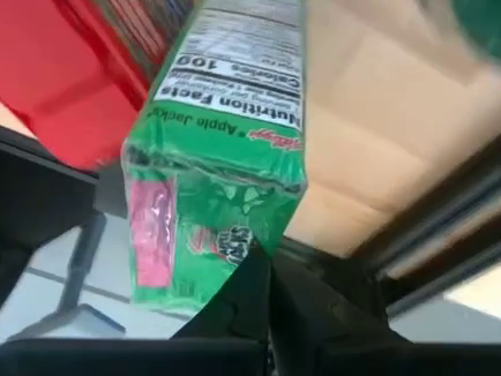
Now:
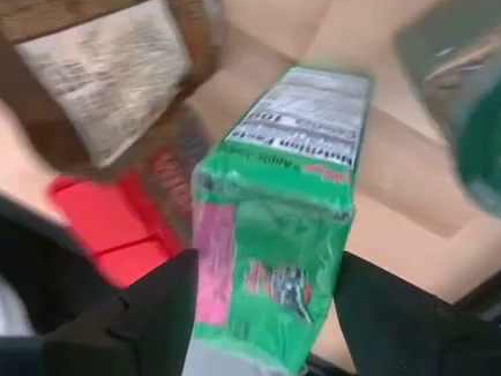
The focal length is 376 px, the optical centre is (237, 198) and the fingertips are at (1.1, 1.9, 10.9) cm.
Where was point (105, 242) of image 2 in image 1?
[36, 93]
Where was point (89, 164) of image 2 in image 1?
out of view
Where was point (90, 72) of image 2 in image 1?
out of view
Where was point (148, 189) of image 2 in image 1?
out of view
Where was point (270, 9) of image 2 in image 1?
out of view
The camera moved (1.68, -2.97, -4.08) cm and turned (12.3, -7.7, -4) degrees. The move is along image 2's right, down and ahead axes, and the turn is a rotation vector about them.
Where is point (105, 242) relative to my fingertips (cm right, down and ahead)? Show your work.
Same point in image 1: (36, 93)
Lens distortion: small
Corrected for the turn = (36, 93) rotated by (-12.3, 7.7, 4) degrees = (107, 169)
Parallax in y = 169 - 242 = -73 px
Pixels from centre = 169 - 198 = -29 px
Depth = (focal length × move down - pixels from centre × move ahead) / parallax = (376 × (-2.97) - (-29) × (-4.08)) / (-73) = (-1116.72 - 118.32) / (-73) = -1235.04 / (-73) = 16.9 cm
Right of the camera = (x - centre x) × depth / focal length = (105 - 237) × 16.9 / 376 = -5.9 cm
Down from the camera = (y - centre y) × depth / focal length = (242 - 198) × 16.9 / 376 = 2.0 cm
Offset = (right, down, depth) - fingertips = (-5.9, 2.0, 16.9) - (1.1, 1.9, 10.9) = (-7.0, 0.1, 6.0) cm
Between the fingers? no
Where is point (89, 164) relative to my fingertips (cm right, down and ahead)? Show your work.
Same point in image 1: out of view, so can't triangulate
Estimated depth ≈ 10.8 cm
Right of the camera = (x - centre x) × depth / focal length = (89 - 237) × 10.8 / 376 = -4.3 cm
Down from the camera = (y - centre y) × depth / focal length = (164 - 198) × 10.8 / 376 = -1.0 cm
Offset = (right, down, depth) - fingertips = (-4.3, -1.0, 10.8) - (1.1, 1.9, 10.9) = (-5.4, -2.9, -0.1) cm
Between the fingers? no
